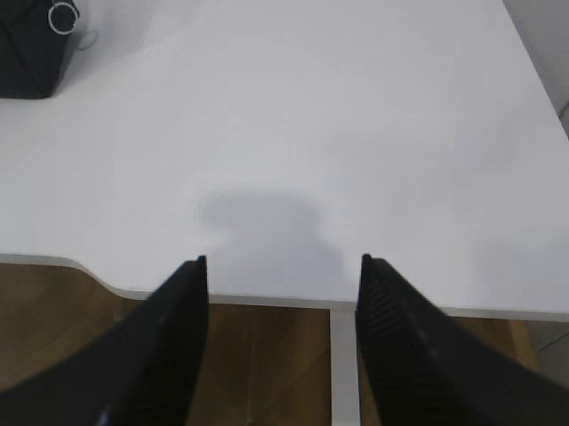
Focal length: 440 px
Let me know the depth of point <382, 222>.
0.372 m or so.
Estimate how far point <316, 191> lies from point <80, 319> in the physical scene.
Around 1.044 m, point to point.
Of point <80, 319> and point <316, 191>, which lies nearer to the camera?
Point <316, 191>, it seems.
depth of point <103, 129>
Roughly 0.415 m from the viewpoint.
